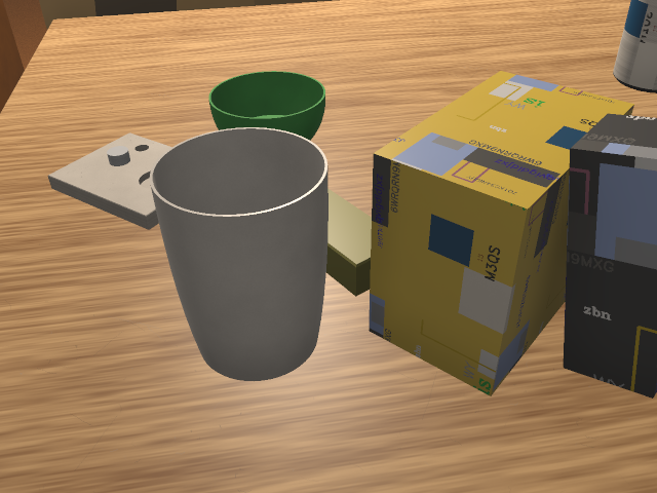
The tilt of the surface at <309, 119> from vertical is 6°.
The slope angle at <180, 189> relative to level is 89°.
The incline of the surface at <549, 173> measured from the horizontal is 0°.
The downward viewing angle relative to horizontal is 37°.
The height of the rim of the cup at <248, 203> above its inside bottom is 4.4 in.
